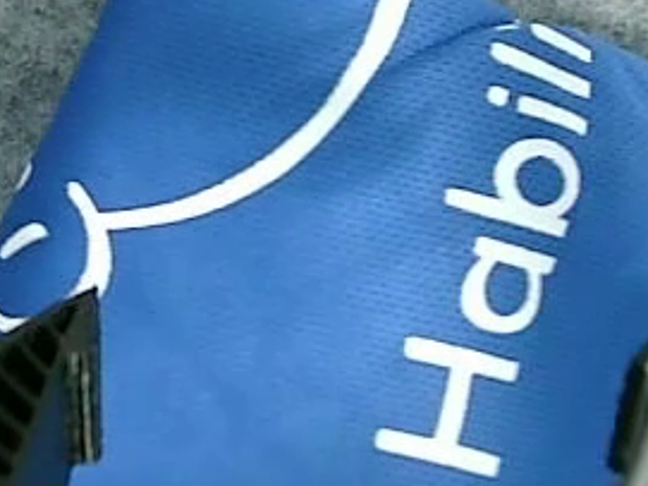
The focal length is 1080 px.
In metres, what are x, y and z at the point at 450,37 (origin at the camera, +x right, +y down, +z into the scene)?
(0.020, -0.033, 0.178)

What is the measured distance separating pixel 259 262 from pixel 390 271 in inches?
0.86

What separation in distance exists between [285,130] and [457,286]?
0.129 feet

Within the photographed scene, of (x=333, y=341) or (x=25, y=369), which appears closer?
(x=25, y=369)

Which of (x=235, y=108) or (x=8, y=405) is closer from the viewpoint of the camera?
(x=8, y=405)

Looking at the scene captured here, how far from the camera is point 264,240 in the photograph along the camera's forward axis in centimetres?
17.9

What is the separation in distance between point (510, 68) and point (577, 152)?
1.8 centimetres

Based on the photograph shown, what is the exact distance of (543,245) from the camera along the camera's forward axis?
0.625ft

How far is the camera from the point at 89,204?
0.558 feet

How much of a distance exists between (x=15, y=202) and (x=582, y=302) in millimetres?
96

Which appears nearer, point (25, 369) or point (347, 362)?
point (25, 369)

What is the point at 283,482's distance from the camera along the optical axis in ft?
0.622

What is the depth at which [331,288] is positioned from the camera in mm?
183

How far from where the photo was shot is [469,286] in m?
0.188

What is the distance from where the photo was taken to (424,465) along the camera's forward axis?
0.638 ft

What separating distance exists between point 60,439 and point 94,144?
0.063 m

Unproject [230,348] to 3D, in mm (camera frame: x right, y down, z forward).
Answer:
(-15, 17, 182)

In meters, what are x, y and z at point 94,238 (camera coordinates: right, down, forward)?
(-0.036, 0.000, 0.172)

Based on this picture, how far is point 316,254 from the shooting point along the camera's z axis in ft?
0.594

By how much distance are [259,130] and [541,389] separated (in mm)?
66

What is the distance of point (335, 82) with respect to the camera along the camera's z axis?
17.5cm
